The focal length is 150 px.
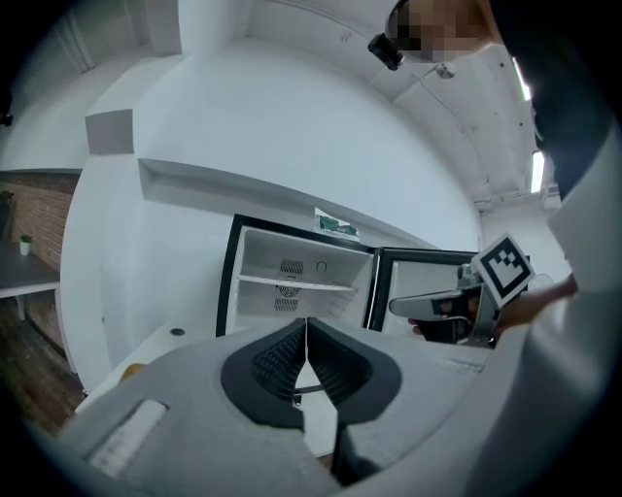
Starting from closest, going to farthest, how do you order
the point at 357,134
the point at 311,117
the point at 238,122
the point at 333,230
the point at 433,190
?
1. the point at 333,230
2. the point at 238,122
3. the point at 311,117
4. the point at 357,134
5. the point at 433,190

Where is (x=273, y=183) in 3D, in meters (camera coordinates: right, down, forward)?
(-0.161, -0.280, 0.611)

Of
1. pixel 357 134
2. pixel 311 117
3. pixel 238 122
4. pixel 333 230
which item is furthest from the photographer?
pixel 357 134

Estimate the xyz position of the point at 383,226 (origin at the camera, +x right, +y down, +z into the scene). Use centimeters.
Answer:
(49.2, -13.6, 91.6)

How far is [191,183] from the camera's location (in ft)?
1.967

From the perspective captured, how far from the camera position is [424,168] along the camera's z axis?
3.856 ft

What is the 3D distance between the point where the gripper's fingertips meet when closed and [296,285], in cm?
28.1

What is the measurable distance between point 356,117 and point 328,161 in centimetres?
57.6

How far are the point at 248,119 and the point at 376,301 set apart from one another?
0.953m

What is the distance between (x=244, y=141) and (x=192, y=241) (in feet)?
1.739

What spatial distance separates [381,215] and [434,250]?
0.576 metres

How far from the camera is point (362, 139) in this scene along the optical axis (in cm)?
83.9

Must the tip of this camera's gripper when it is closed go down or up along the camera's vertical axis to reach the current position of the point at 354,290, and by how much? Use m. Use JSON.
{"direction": "down", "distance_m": 0.088}

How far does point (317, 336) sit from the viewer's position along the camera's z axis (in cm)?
9.1

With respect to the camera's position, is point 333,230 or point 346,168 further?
point 346,168

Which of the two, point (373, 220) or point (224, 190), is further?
point (373, 220)

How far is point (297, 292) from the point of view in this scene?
55.5cm

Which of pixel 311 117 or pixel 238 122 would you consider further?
pixel 311 117

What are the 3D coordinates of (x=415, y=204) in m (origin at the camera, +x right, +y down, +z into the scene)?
(0.854, -0.346, 1.014)

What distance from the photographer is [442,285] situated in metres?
0.286

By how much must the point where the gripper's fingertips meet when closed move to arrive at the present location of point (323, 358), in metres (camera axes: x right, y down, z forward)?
(0.001, 0.022, -0.026)

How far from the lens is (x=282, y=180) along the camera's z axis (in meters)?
0.620

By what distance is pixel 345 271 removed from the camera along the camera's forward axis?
0.531 meters

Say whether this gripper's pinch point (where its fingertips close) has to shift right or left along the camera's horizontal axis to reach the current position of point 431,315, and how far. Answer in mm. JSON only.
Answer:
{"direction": "right", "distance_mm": 142}

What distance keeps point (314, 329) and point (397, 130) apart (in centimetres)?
175.9

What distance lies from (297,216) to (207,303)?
0.642m

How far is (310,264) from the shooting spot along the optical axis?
583 millimetres
